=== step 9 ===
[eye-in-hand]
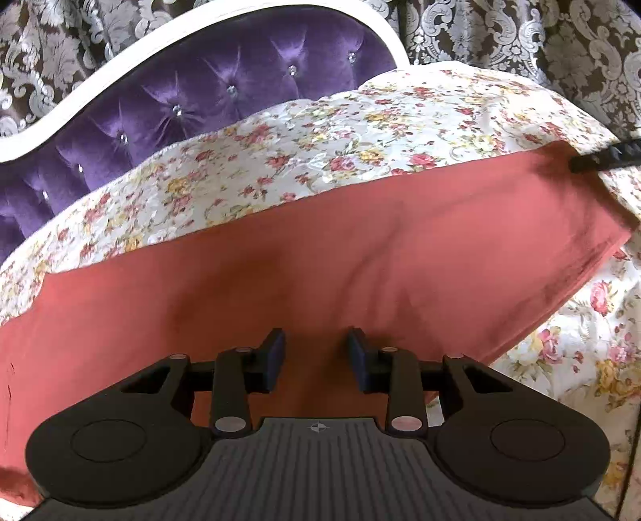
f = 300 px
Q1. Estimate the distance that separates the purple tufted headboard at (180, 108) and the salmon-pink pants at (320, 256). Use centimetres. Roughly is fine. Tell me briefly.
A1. Estimated: 35 cm.

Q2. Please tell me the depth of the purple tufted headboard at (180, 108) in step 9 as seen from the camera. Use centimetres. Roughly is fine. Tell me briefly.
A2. Looks like 37 cm.

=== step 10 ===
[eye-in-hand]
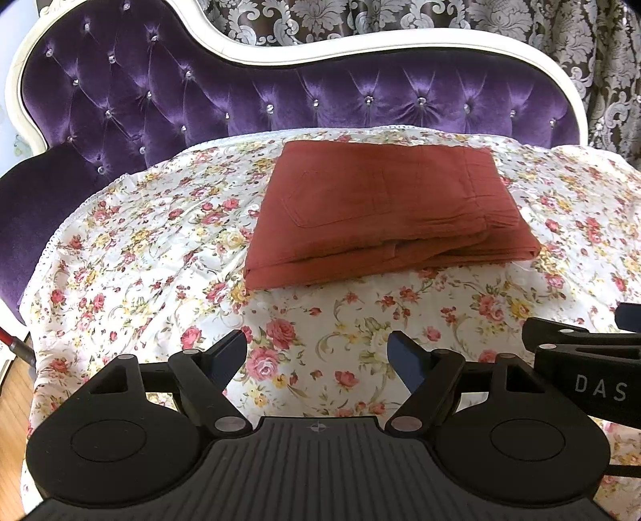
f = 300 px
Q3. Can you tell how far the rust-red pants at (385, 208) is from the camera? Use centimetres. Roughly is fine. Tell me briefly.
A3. Its depth is about 29 cm.

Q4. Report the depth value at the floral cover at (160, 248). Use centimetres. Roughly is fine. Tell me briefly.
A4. Roughly 34 cm.

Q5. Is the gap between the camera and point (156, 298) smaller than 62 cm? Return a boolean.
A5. true

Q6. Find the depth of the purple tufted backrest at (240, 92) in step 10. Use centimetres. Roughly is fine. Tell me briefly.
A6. Its depth is about 51 cm.

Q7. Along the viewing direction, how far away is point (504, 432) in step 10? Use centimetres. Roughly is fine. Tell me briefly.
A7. It's 5 cm away.

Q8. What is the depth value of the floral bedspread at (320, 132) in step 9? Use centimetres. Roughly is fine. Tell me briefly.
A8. 33 cm.

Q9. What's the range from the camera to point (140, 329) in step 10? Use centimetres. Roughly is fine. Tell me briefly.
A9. I'd estimate 26 cm.

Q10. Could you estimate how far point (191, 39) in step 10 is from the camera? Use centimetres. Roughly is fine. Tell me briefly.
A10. Maybe 45 cm.

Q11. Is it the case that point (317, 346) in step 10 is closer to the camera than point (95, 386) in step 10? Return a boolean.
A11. false

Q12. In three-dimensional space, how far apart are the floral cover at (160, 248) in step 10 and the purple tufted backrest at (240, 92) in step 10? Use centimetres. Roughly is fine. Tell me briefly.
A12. About 38 cm, straight-line.

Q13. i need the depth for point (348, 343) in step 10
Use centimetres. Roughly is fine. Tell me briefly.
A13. Approximately 23 cm.

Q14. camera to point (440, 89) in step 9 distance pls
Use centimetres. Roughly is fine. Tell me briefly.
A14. That's 39 cm.

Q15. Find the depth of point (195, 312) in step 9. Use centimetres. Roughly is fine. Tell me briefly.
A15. About 19 cm from the camera.

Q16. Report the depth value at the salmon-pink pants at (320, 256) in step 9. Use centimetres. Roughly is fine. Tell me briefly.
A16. About 21 cm from the camera.

